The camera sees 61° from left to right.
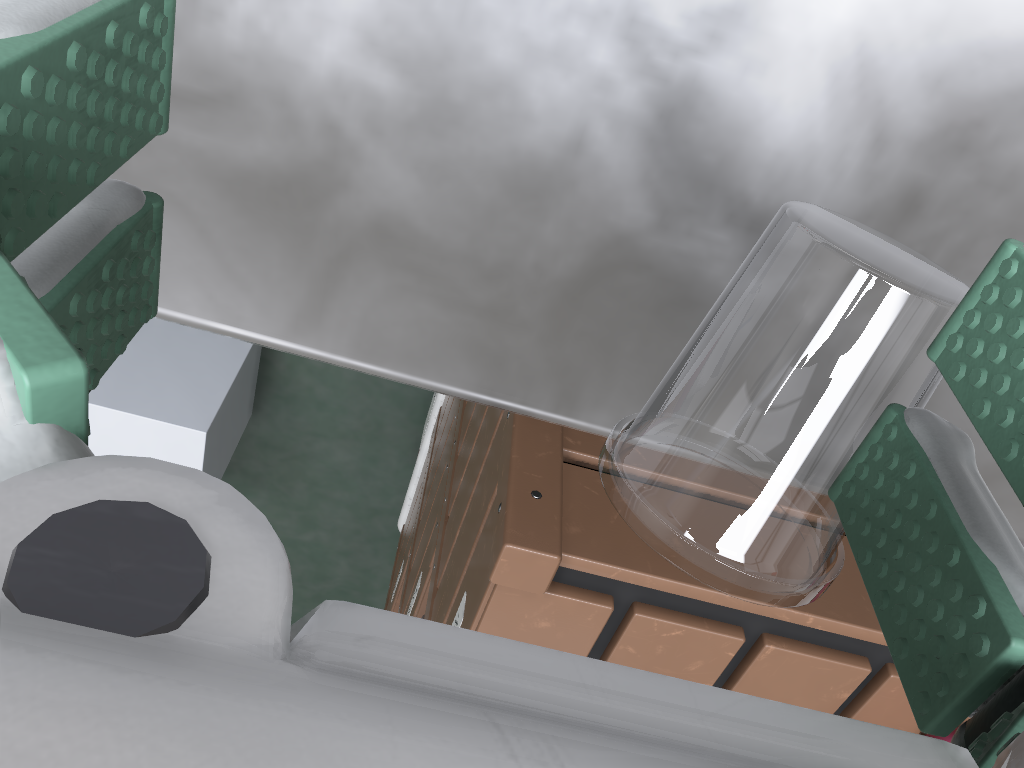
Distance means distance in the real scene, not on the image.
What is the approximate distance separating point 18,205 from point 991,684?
4.70 inches

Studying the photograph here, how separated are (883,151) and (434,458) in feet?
3.018

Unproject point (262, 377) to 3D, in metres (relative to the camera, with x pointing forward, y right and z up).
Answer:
(1.444, -0.410, 0.011)

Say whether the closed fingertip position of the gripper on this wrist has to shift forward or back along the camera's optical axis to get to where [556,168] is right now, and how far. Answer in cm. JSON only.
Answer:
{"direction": "forward", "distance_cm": 11.0}

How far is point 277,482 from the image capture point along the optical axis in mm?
1583

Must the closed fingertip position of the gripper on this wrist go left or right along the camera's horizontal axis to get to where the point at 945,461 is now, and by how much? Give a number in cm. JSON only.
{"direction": "right", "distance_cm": 5.6}

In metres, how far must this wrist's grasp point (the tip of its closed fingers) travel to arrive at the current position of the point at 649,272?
0.132

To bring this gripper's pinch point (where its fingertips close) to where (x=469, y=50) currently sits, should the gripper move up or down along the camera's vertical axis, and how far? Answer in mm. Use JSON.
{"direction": "up", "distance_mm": 68}

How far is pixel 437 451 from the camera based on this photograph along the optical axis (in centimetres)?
108.5

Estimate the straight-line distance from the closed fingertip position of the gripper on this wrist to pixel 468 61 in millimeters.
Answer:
116

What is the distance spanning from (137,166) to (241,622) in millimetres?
236

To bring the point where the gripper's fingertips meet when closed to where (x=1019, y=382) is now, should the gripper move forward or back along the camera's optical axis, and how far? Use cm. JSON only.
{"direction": "back", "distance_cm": 1.8}

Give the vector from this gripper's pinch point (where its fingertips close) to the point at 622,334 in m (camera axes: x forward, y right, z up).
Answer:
(0.140, 0.027, -0.001)

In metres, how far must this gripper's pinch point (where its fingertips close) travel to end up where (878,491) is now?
0.060

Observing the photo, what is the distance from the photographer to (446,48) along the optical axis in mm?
220

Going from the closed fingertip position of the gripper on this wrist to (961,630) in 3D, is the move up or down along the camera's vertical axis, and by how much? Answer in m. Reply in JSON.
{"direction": "down", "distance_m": 0.047}

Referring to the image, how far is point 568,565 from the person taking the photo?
0.427 meters

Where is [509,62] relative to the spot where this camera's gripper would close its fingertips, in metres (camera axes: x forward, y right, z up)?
(0.094, -0.007, 0.065)

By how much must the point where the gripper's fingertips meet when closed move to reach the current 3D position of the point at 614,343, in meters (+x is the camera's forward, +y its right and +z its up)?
(0.142, 0.025, -0.003)

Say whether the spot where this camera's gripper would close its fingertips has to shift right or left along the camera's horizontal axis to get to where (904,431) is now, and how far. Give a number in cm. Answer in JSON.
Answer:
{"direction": "right", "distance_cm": 5.3}
